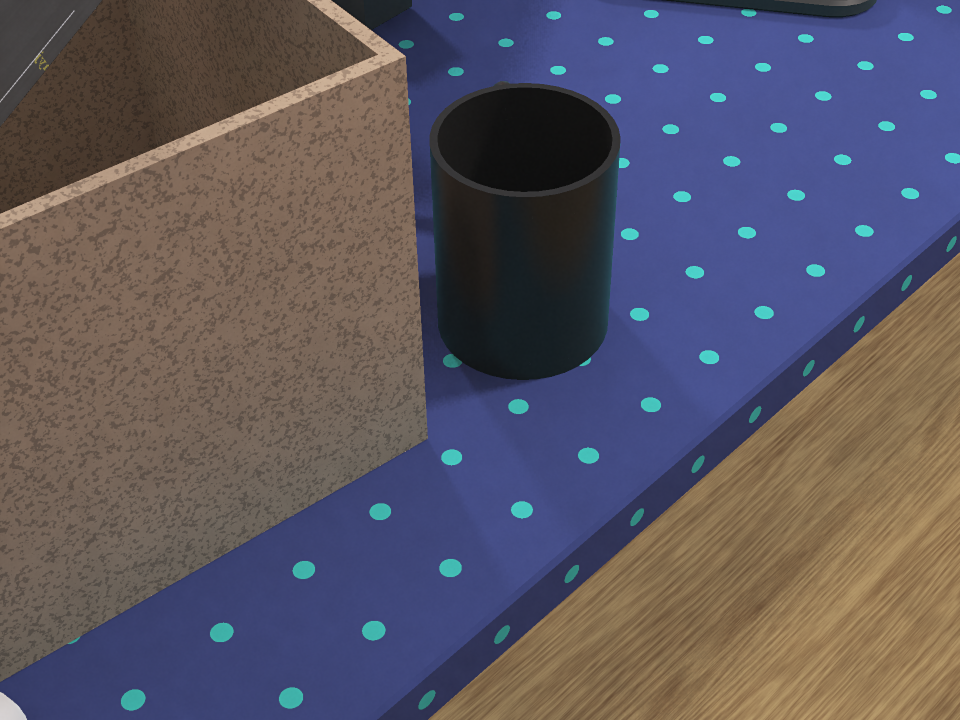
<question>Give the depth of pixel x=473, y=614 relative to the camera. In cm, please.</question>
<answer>Depth: 49.0 centimetres.</answer>
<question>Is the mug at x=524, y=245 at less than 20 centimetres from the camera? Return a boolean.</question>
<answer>false</answer>
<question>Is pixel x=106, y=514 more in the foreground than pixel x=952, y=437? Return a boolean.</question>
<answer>true</answer>
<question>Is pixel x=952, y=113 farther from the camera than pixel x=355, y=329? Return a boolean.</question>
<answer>true</answer>
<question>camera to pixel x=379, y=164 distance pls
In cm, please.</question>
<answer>Maybe 44.6 centimetres.</answer>
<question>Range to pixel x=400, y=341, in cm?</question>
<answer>I'd estimate 50.3 centimetres.</answer>
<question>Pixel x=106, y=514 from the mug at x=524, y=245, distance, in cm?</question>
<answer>roughly 17.4 centimetres</answer>
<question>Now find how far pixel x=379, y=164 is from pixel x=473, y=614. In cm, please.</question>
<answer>Close to 15.7 centimetres.</answer>
